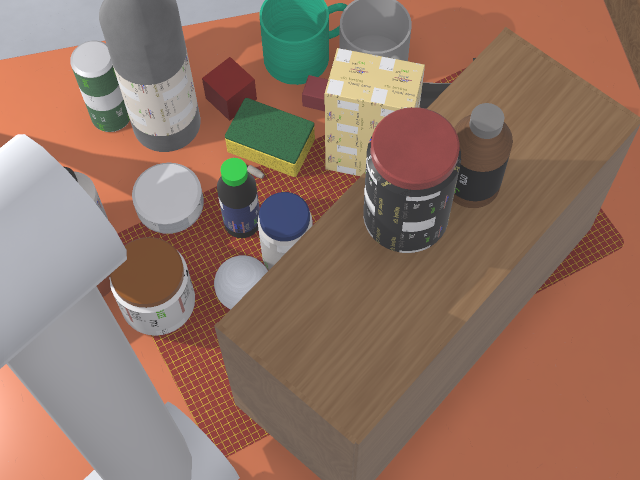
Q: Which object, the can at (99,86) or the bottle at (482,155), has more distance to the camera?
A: The can.
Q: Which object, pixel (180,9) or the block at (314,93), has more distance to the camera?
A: Pixel (180,9).
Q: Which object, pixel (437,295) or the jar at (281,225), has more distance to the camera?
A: The jar at (281,225).
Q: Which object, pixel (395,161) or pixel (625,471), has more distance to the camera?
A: Pixel (625,471).
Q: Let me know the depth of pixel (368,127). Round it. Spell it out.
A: One hundred thirty centimetres.
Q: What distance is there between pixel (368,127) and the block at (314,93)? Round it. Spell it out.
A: Fifteen centimetres.
